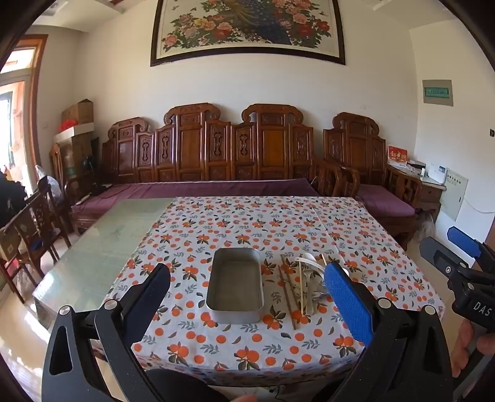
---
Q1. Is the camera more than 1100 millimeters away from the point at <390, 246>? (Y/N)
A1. N.

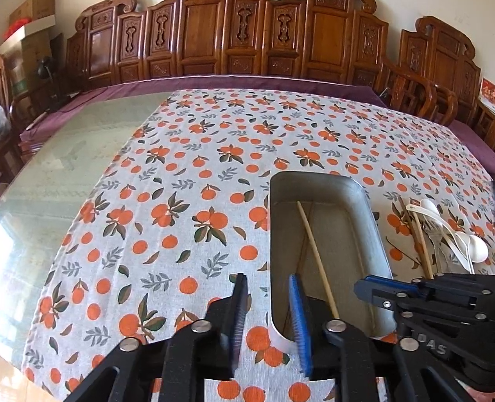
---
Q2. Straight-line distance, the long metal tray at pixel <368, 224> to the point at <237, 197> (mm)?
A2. ~184 millimeters.

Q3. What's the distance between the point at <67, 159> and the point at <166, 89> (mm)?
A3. ~748 millimeters.

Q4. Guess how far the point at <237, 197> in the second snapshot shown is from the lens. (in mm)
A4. ~347 millimeters.

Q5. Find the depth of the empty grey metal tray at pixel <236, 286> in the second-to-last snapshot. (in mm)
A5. ~462 millimeters.

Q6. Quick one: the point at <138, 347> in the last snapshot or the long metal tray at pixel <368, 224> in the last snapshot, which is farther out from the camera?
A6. The long metal tray at pixel <368, 224> in the last snapshot.

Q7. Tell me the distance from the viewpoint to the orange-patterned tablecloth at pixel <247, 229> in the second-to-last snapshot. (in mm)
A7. ~706 millimeters.

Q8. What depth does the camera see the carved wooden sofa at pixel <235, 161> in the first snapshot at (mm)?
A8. ~1552 millimeters.

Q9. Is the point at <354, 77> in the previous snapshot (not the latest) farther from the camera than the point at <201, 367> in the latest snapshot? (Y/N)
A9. Y.

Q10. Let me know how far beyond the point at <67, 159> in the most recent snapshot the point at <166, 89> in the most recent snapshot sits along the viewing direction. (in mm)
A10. ~602 millimeters.

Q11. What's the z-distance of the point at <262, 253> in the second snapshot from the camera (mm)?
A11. ~279 millimeters.

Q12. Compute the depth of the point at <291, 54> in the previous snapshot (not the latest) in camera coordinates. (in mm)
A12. ~1206 millimeters.

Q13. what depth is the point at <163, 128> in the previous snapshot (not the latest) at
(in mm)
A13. ~1493 millimeters.

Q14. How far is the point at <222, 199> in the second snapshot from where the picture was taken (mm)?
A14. ~344 millimeters.

